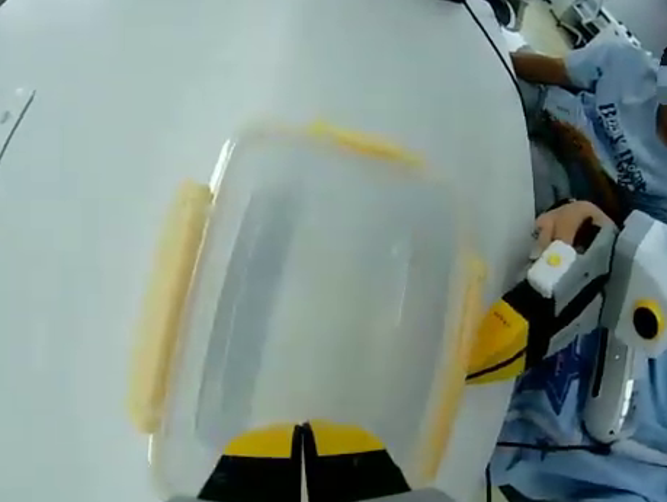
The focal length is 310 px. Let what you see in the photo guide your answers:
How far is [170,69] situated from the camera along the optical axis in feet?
0.719

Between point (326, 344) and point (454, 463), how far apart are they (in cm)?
15.6

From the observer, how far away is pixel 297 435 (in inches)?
3.40

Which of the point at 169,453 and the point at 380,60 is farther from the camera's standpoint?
the point at 380,60

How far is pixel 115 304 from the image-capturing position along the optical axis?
173mm

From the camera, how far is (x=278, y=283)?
0.653 feet

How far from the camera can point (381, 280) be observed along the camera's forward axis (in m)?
0.213

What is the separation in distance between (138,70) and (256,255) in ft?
0.734

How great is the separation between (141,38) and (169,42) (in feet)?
0.140

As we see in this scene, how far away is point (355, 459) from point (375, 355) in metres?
0.134

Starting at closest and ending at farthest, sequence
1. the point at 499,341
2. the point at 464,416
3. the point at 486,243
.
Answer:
the point at 499,341, the point at 464,416, the point at 486,243

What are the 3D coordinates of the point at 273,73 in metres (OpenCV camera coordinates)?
(-0.047, -0.158, 0.235)

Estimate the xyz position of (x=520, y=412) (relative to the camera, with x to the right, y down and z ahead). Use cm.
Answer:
(22.9, 17.9, 27.5)

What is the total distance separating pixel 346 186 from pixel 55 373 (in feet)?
0.891

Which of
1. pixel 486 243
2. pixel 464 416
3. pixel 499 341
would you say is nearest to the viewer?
pixel 499 341

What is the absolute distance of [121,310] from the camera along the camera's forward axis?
173 millimetres

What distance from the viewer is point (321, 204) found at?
21.6cm

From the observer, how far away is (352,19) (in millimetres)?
272

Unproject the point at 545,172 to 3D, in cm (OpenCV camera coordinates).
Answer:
(47.1, -18.1, 54.1)

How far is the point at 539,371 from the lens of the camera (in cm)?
28.0

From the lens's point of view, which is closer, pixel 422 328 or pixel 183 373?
pixel 183 373

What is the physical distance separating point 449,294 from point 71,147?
0.344 metres

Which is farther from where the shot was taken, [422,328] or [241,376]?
[422,328]
